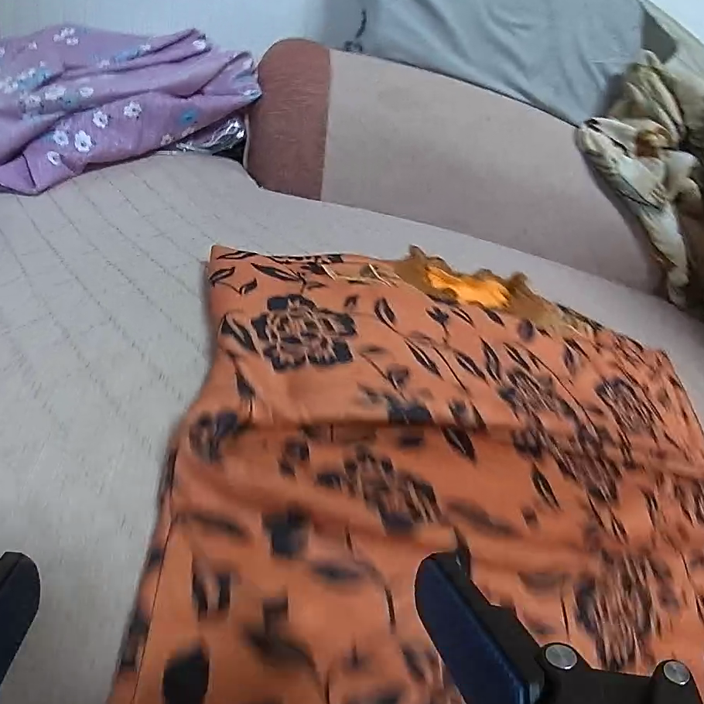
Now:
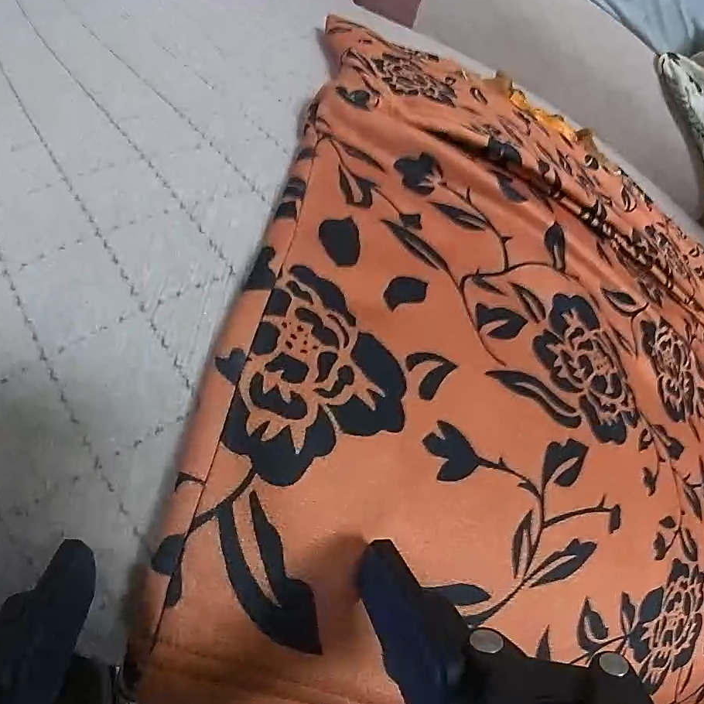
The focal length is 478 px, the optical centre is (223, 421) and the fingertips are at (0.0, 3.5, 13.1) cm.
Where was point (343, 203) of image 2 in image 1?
[193, 623]
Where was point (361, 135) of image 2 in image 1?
[223, 496]
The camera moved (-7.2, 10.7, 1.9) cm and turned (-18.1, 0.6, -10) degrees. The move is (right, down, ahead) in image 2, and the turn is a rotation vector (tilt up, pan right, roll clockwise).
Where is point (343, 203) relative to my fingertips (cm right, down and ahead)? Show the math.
In image 1: (193, 623)
Lens distortion: too large to triangulate
Depth ≈ 17.6 cm
Right of the camera ≈ 4.9 cm
Down from the camera ≈ -8.9 cm
From the fingertips = (right, down, depth) − fingertips = (4.9, -8.9, 17.6) − (0.0, 3.5, 13.1) = (4.9, -12.4, 4.5) cm
Would the fingertips close on that exact spot? no
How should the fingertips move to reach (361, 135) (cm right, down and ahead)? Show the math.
In image 1: (223, 496)
Lens distortion: too large to triangulate
Depth ≈ 19.9 cm
Right of the camera ≈ 6.9 cm
Down from the camera ≈ -14.2 cm
From the fingertips = (right, down, depth) − fingertips = (6.9, -14.2, 19.9) − (0.0, 3.5, 13.1) = (6.9, -17.7, 6.8) cm
Would the fingertips close on that exact spot? no
